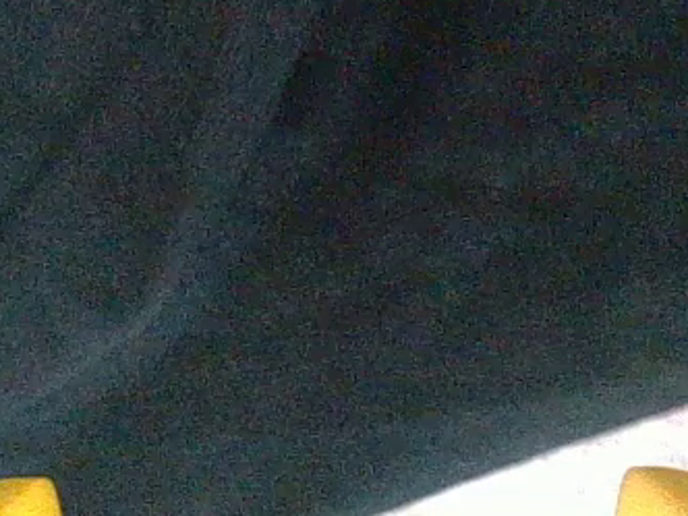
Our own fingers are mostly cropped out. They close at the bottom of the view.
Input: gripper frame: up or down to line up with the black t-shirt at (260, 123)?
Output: up
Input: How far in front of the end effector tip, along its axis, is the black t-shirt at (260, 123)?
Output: 5.2cm
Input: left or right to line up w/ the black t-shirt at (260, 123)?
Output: left
